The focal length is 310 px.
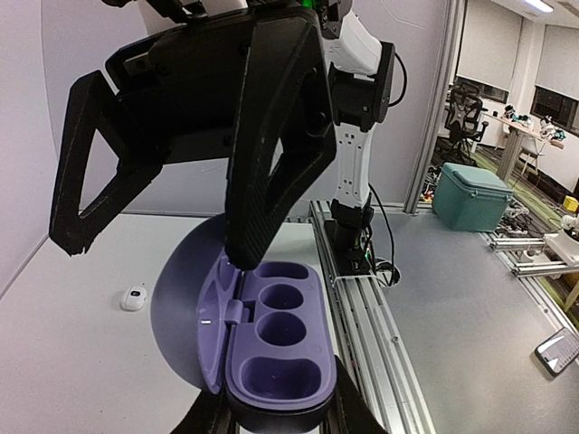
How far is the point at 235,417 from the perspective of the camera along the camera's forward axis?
2.47 inches

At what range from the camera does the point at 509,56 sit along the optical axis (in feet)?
13.44

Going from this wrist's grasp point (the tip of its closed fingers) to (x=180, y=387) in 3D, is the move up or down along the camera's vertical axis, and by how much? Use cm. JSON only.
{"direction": "down", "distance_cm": 21.3}

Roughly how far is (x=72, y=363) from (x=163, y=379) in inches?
6.56

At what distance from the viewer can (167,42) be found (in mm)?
110

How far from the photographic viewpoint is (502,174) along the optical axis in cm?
302.1

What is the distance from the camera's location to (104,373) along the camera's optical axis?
0.39 m

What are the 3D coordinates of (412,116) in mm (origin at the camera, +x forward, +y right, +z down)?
(761, 357, -260)

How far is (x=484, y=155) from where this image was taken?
4.08 meters

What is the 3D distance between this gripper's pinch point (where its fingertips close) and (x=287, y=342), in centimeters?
2.1

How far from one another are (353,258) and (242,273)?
0.61 metres

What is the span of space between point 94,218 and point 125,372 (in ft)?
1.36

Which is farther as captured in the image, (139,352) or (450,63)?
(450,63)

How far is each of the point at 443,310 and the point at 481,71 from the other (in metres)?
5.64

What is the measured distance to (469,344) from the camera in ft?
1.57

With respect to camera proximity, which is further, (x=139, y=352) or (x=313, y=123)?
(x=139, y=352)

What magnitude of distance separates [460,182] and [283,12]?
33.73 inches

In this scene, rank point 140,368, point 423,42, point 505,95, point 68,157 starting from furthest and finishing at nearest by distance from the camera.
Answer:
point 505,95 > point 423,42 > point 140,368 > point 68,157

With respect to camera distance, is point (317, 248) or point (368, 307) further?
point (317, 248)

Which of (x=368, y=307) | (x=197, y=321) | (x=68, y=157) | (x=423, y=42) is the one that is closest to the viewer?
(x=197, y=321)

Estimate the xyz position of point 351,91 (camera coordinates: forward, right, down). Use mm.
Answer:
(430, 105, -180)

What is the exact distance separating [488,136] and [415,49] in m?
4.72

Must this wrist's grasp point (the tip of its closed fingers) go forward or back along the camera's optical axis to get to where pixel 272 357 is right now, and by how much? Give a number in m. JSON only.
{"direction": "back", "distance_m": 0.026}

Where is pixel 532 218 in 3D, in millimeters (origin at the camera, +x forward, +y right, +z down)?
(2732, 2898, 78)

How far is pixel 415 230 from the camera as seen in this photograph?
2.665ft

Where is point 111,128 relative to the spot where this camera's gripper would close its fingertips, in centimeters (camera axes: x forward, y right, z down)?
(3.2, -7.9, -9.1)

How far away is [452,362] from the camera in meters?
0.45
